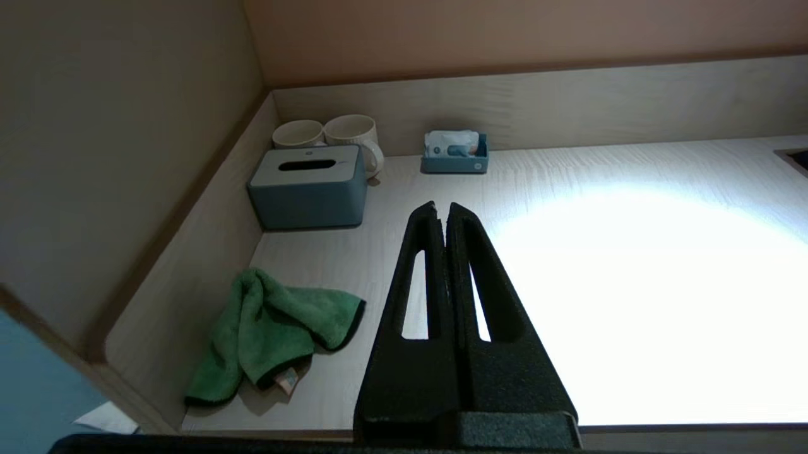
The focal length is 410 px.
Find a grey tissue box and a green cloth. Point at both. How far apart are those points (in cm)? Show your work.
Grey tissue box: at (307, 186), depth ≈ 59.9 cm
Green cloth: at (276, 316), depth ≈ 47.6 cm
Difference in the image plane ≈ 16.5 cm
Depth difference = 59.9 - 47.6 = 12.3 cm
Straight-line distance = sqrt(difference in the image plane^2 + depth difference^2) = sqrt(16.5^2 + 12.3^2) = 20.6 cm
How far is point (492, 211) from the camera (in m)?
0.66
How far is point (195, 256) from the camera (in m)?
0.47
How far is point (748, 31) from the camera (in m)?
0.66
